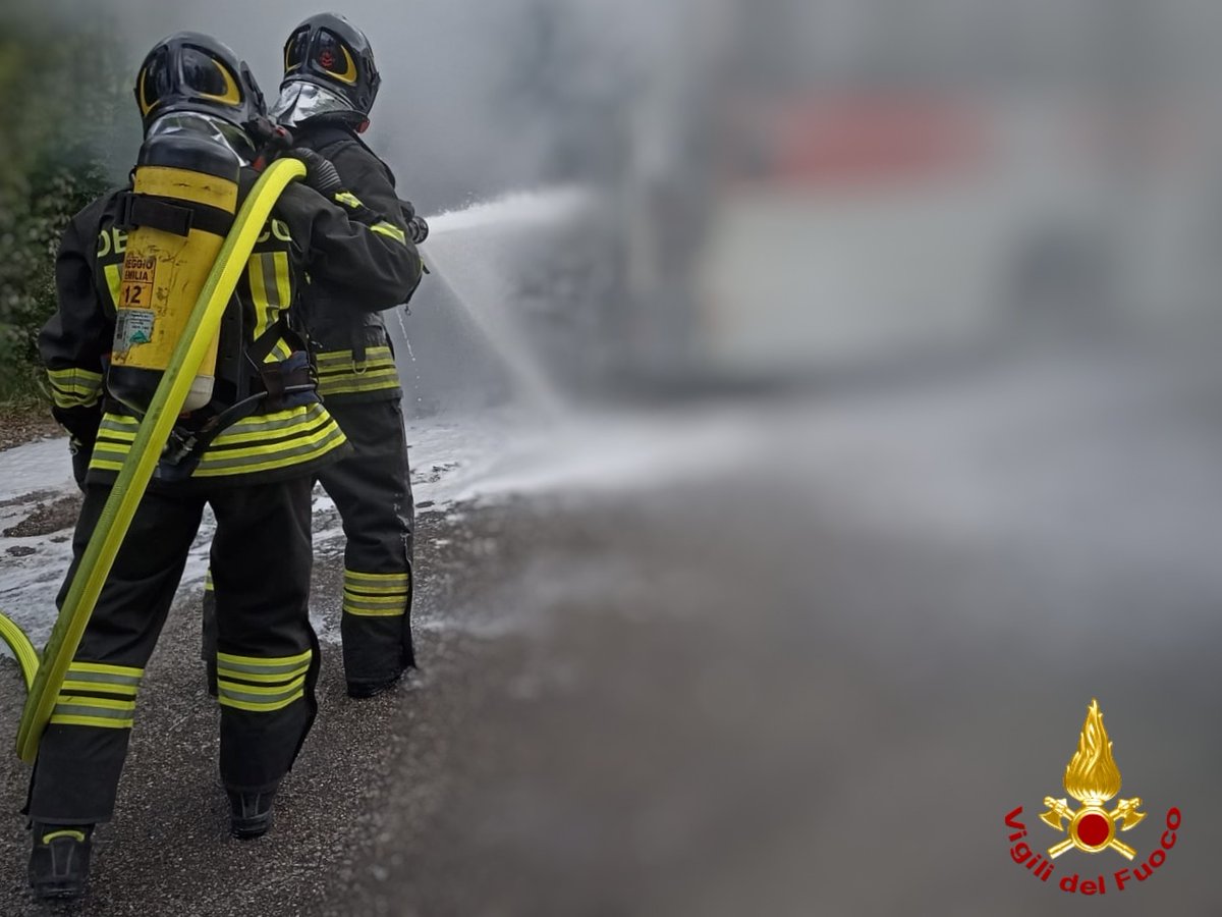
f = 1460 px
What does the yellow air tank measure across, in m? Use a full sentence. The breadth of the yellow air tank is about 0.17 m.
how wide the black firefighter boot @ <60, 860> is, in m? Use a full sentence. In reality, the black firefighter boot @ <60, 860> is 0.12 m wide.
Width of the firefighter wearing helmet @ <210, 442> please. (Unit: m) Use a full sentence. Measured across, the firefighter wearing helmet @ <210, 442> comes to 0.61 m.
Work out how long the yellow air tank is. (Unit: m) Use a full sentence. The longest visible dimension of the yellow air tank is 0.54 m.
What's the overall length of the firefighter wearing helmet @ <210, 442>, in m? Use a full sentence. Along its longest axis, the firefighter wearing helmet @ <210, 442> measures 1.79 m.
